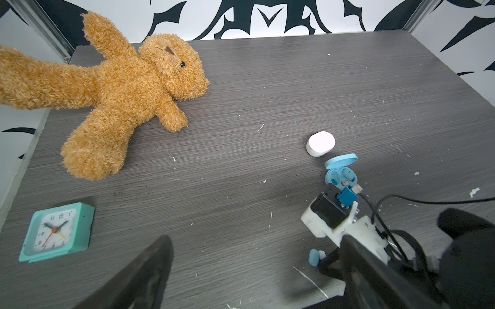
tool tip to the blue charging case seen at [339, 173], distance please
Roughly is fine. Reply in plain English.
28cm from the fingertips.
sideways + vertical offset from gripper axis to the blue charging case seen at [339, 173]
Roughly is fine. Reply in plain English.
You'd move 17cm to the right and 10cm down.
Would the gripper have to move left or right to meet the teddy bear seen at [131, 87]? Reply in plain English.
My answer: left.
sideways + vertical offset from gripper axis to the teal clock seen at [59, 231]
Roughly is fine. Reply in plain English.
It's 27cm to the left and 12cm down.
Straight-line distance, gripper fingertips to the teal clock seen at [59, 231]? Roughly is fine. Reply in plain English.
Roughly 31cm.
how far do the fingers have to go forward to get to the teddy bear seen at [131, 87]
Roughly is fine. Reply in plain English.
26cm ahead.
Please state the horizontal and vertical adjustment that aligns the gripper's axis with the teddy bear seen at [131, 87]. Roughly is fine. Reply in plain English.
It's 22cm to the left and 4cm up.
